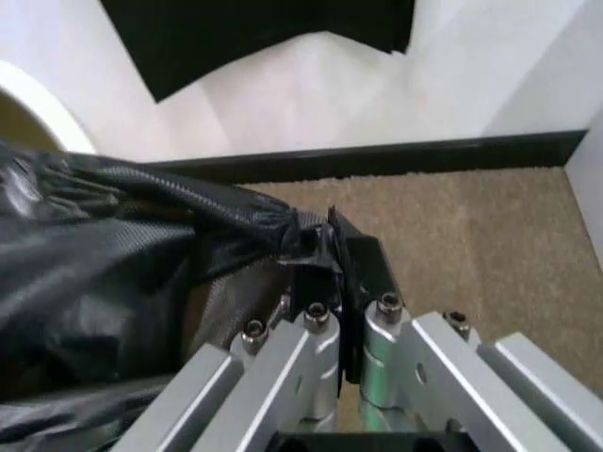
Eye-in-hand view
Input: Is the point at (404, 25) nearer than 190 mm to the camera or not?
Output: No.
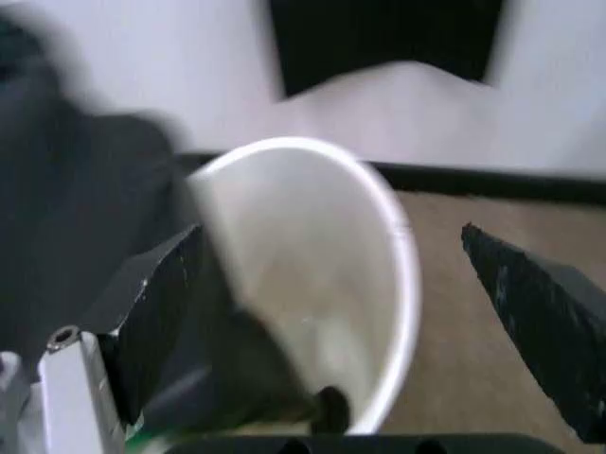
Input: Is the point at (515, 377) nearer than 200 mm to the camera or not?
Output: No.
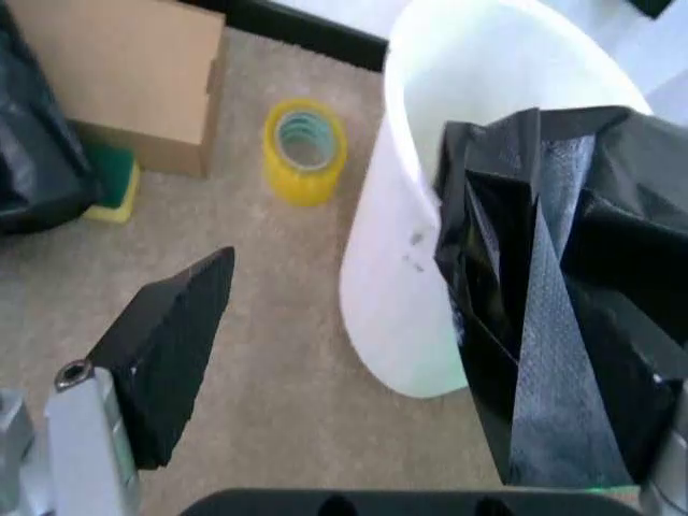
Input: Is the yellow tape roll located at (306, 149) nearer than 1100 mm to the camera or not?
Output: Yes.
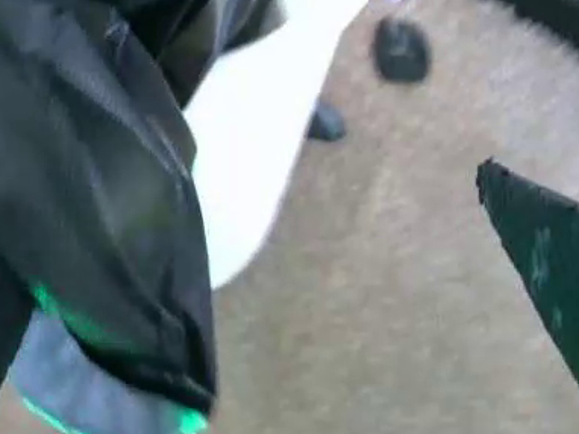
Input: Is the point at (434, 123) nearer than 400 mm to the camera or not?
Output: No.
